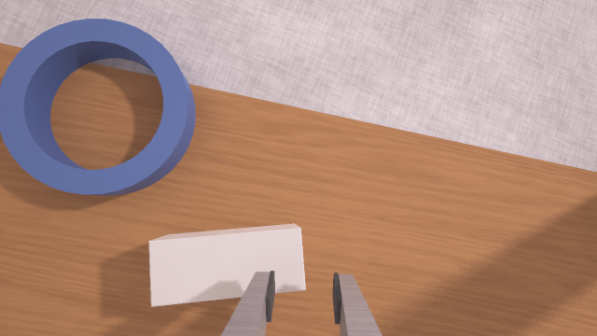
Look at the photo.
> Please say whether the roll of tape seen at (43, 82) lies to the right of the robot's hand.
no
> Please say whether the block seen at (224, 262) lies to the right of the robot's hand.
no
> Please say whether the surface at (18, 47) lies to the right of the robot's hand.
no
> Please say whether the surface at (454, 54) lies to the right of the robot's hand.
yes
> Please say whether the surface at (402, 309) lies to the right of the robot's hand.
yes
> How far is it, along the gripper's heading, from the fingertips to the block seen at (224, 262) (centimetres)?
1.4
